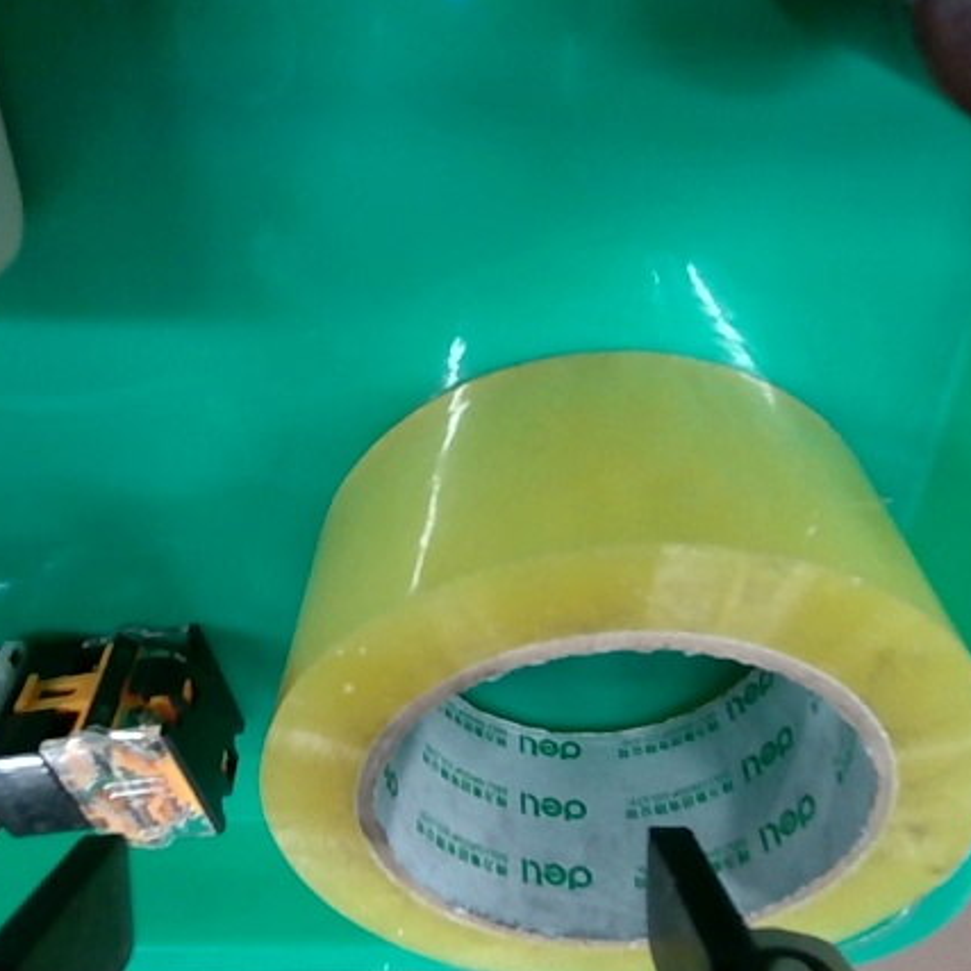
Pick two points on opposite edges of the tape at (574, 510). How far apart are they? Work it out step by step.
Real size: about 9.3 cm
Opposite edges: (269, 739), (936, 598)
Size in pixels = sqrt((936 - 269)^2 + (739 - 598)^2) = 682 px
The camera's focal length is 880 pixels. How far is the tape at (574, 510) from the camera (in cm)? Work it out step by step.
Depth = focal length * real size / size in pixels = 880 * 9.3 / 682 = 12.0 cm
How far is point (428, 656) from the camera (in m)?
0.114
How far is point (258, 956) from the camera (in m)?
0.206
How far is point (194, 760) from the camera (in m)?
0.168
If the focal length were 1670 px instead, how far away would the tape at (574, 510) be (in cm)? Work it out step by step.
Depth = focal length * real size / size in pixels = 1670 * 9.3 / 682 = 22.8 cm
